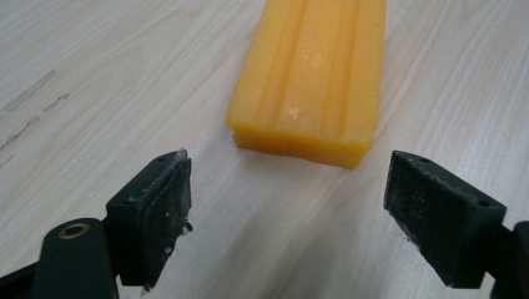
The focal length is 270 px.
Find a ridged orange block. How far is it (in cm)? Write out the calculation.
Location: (303, 110)
Edge pixels: (245, 62), (379, 86)
Apparent size = sqrt((379 - 245)**2 + (86 - 62)**2) = 136 px
Real size ~ 6.9 cm
Depth = focal length * real size / apparent size = 270 * 6.9 / 136 = 13.7 cm
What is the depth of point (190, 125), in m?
0.167
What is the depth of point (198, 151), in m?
0.159
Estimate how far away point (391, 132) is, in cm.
15.6
